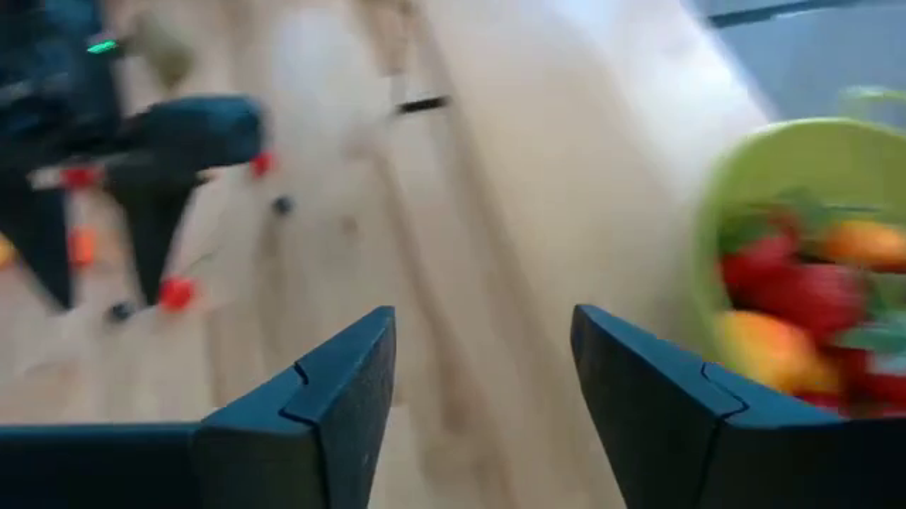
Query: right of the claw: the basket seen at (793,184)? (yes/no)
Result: Yes
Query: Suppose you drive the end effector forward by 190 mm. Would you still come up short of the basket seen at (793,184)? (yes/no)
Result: No
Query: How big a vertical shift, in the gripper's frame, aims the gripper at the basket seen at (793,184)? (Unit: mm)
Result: 11 up
